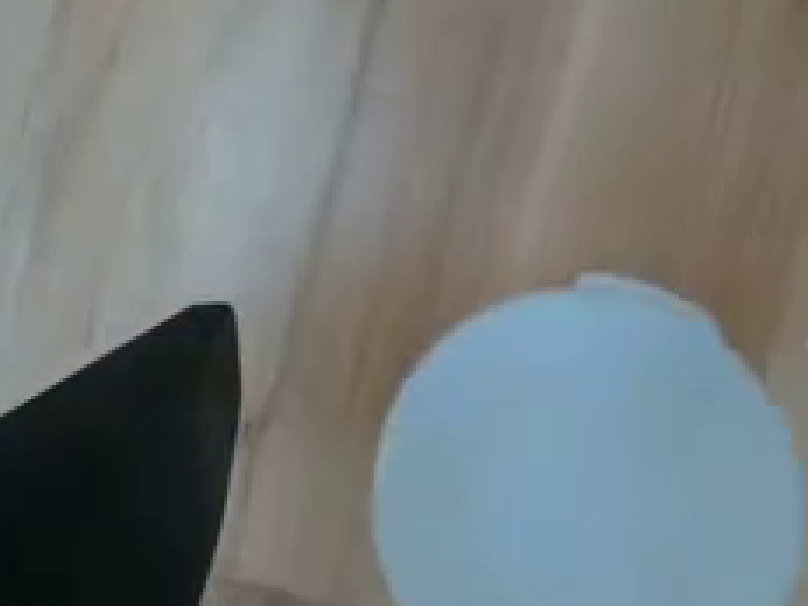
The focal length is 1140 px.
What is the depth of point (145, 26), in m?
0.196
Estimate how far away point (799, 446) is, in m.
0.182
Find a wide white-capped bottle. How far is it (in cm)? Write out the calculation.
Pixel: (589, 502)
Edge pixels: (384, 569), (788, 444)
Apparent span = √((788 - 384)² + (569 - 444)²) = 423 px
Physical span ≈ 4.5 cm
Depth = focal length · physical span / apparent span = 1140 · 4.5 / 423 = 12.1 cm
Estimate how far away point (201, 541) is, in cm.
9.4
